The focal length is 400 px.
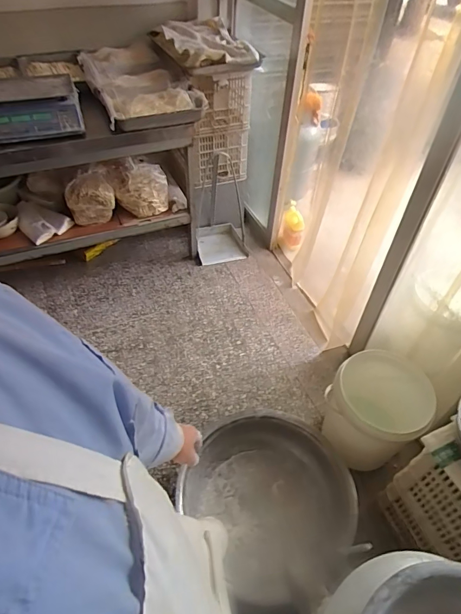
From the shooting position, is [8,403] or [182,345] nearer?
[8,403]

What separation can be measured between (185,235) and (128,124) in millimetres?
851

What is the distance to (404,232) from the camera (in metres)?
1.416

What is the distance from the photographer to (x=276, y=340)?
6.049 feet

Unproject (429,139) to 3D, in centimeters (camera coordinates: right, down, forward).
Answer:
(62.5, -52.7, 125.2)

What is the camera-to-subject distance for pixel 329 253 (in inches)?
92.97

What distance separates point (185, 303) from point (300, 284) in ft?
2.018

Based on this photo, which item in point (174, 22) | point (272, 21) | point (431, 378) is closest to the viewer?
point (431, 378)

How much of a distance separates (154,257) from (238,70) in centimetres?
96.2

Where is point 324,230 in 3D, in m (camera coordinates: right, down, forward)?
(0.570, -0.465, 2.426)

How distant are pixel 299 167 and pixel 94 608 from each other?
228.6 cm

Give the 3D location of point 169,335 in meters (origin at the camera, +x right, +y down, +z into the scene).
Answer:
(-0.276, 0.129, 1.801)

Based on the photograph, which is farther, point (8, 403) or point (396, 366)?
point (396, 366)

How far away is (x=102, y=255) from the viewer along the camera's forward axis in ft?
6.784

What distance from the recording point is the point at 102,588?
0.219 m

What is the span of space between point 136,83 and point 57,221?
2.112 ft

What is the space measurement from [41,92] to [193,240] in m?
1.043

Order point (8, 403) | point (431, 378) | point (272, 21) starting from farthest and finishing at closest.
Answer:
point (272, 21), point (431, 378), point (8, 403)

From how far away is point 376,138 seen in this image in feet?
4.757

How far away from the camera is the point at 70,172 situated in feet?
5.524

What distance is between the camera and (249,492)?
138.9 cm

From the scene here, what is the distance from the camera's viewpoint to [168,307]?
75.10 inches

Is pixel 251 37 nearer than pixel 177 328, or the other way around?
pixel 177 328
